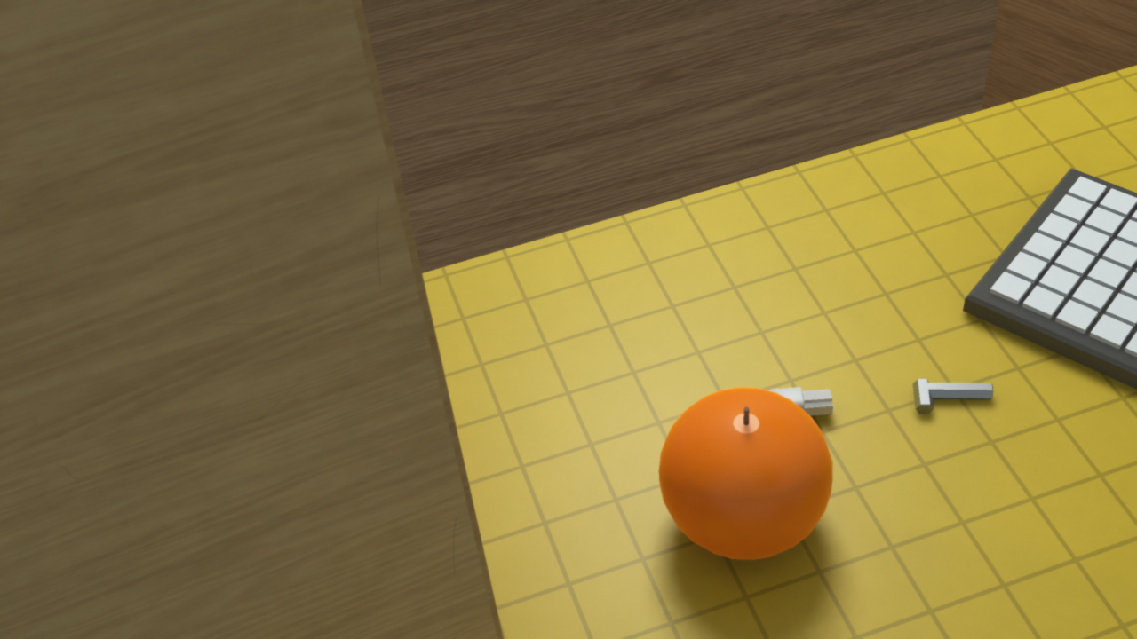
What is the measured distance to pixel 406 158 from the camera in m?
2.251

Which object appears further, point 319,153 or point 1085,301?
point 1085,301

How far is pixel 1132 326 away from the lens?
2.397 feet

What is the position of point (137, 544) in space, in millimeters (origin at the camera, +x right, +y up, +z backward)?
(-145, -76, -466)

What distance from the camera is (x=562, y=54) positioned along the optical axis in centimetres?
241.0

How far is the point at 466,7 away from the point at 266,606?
2.127 metres

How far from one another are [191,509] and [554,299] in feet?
1.184

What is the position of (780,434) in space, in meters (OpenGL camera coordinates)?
(0.096, -0.052, -0.626)

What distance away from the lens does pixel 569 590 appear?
0.664m

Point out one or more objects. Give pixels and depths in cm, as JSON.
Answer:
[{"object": "hex key", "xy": [948, 392], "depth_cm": 72.0}]

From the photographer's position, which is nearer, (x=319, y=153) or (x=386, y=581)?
(x=319, y=153)

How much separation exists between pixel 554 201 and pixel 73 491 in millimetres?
1734

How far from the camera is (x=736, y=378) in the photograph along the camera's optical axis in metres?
0.746

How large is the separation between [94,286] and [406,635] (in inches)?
9.29

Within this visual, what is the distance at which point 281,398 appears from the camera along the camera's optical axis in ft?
1.468

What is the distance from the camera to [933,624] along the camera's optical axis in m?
0.636

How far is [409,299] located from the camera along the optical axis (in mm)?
441

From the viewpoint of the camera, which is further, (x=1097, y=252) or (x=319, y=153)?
(x=1097, y=252)
